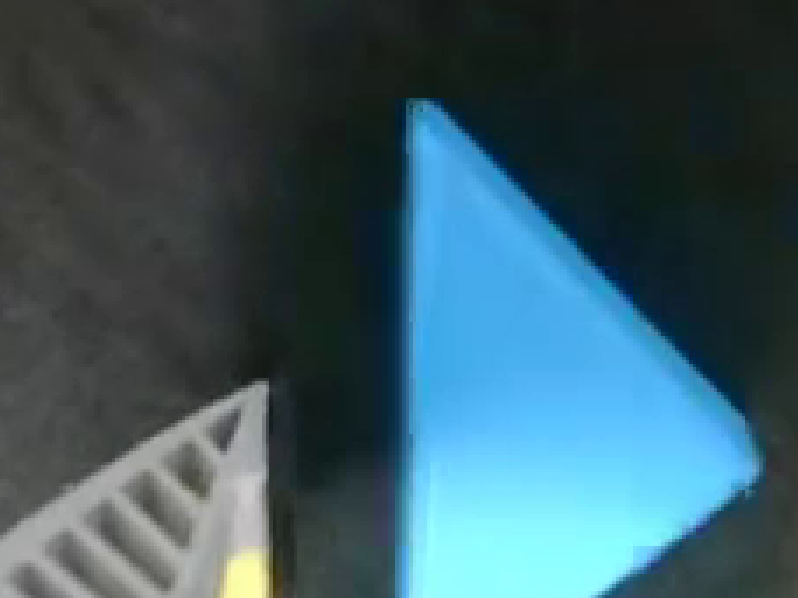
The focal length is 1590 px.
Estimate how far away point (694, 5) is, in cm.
10.3
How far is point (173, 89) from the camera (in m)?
0.107
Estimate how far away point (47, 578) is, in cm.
10.4
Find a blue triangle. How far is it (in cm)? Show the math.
Pixel: (568, 452)
Opposite edges: (405, 415), (748, 423)
Apparent size = √((748 - 405)² + (423 - 415)²) = 343 px
Real size ≈ 2.4 cm
Distance = focal length × real size / apparent size = 1590 × 2.4 / 343 = 11.1 cm
